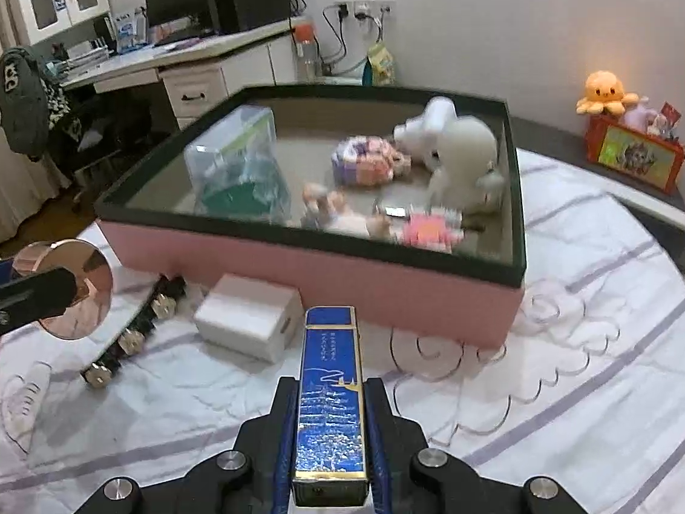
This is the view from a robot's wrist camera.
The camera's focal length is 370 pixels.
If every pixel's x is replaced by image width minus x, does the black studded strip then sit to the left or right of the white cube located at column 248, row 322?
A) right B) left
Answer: A
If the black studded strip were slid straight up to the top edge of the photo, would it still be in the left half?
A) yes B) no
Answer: A
